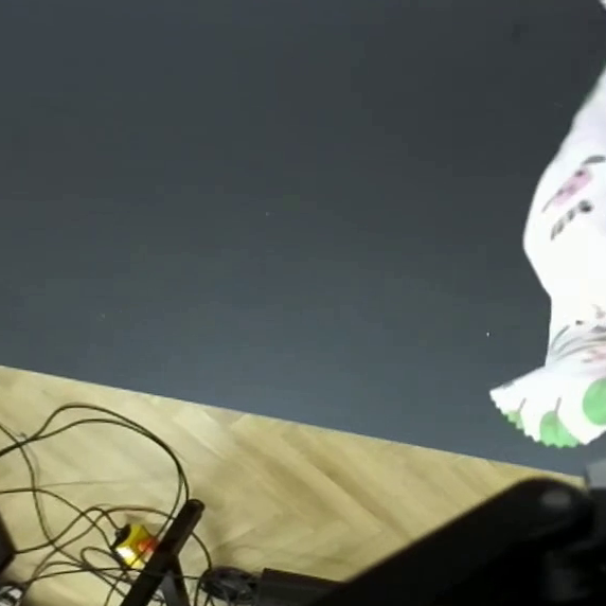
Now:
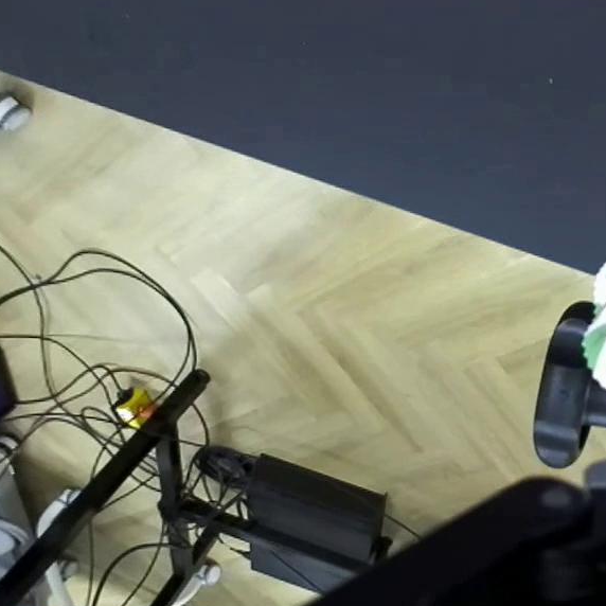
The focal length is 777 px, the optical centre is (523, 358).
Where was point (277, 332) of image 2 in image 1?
[263, 455]
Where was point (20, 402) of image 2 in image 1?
[19, 551]
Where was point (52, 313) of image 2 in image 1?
[41, 465]
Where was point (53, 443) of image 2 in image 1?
[56, 585]
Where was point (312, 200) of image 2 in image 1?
hidden
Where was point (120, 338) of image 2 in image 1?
[110, 480]
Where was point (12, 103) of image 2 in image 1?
out of view
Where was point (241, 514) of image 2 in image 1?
out of view
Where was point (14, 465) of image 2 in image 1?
out of view
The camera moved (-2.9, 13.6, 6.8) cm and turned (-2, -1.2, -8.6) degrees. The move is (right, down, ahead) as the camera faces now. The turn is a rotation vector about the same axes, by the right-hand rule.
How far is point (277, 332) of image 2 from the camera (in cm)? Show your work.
In image 1: (263, 455)
Lens distortion: small
Corrected for the turn = (263, 455) rotated by (2, 1.2, 8.6) degrees = (272, 389)
Shift in y = 389 - 332 = 57 px
Pixels from centre = 389 - 358 = 31 px
Depth = (focal length × move down - pixels from centre × move ahead) / shift = (777 × 13.6 - 31 × 6.8) / 57 = (10567.2 - 210.8) / 57 = 10356.4 / 57 = 181.7 cm
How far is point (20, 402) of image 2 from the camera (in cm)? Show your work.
In image 1: (19, 551)
Lens distortion: small
Corrected for the turn = (19, 551) rotated by (2, 1.2, 8.6) degrees = (24, 446)
Shift in y = 446 - 402 = 44 px
Pixels from centre = 446 - 358 = 88 px
Depth = (focal length × move down - pixels from centre × move ahead) / shift = (777 × 13.6 - 88 × 6.8) / 44 = (10567.2 - 598.4) / 44 = 9968.8 / 44 = 226.6 cm
